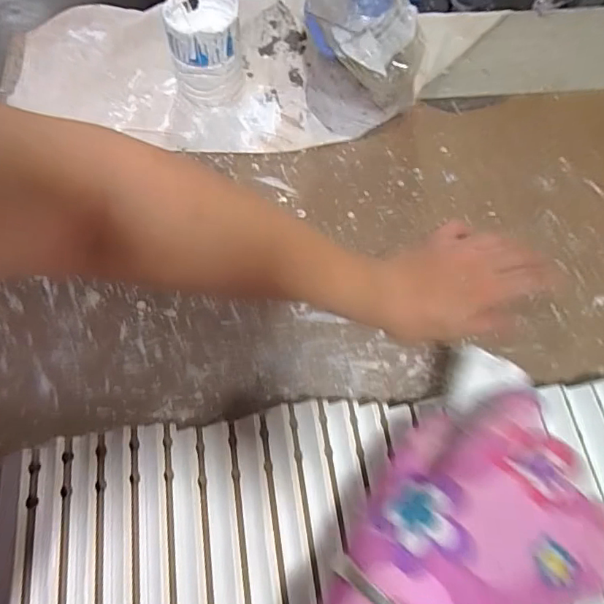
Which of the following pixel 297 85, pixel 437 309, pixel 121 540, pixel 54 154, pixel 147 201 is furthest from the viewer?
pixel 297 85

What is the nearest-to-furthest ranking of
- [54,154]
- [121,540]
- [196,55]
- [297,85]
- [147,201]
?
[54,154], [147,201], [121,540], [196,55], [297,85]

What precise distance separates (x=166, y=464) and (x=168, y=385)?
64 mm

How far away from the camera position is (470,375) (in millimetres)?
302

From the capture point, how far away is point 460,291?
35.8cm

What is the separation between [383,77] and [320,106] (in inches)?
3.40

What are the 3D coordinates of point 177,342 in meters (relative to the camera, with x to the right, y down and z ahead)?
(-0.097, 0.030, 0.375)

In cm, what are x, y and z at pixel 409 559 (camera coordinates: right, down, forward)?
(4.6, 11.2, 22.8)

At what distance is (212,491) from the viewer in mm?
312

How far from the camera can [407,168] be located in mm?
450

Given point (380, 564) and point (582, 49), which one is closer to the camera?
point (380, 564)

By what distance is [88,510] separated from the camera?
0.304 meters

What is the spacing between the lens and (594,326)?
1.331ft

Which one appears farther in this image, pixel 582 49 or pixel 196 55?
pixel 582 49

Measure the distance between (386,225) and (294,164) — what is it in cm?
10.1

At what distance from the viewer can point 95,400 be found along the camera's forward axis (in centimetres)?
35.5

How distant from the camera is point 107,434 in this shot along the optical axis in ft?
1.046

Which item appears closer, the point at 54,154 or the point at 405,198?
the point at 54,154

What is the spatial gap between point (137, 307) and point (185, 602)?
0.662 feet

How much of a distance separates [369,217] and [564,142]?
0.201 m

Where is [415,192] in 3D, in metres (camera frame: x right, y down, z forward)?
(0.100, -0.100, 0.441)

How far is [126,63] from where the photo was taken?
1.559ft

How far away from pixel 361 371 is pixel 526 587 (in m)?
0.174
